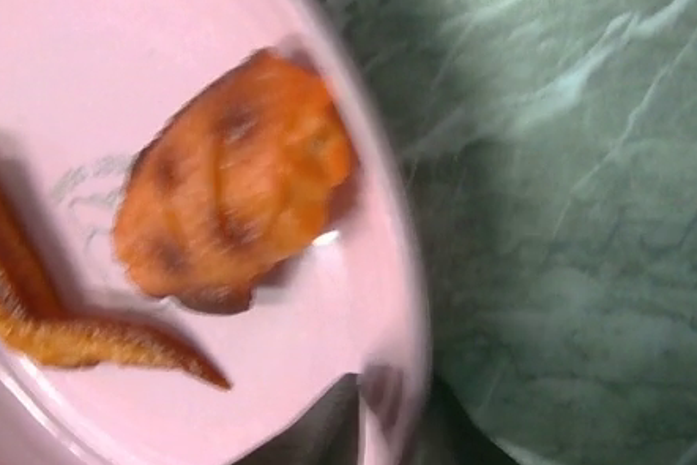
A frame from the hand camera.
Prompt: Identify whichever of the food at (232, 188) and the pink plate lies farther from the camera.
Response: The pink plate is farther.

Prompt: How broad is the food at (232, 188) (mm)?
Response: The food at (232, 188): about 38 millimeters.

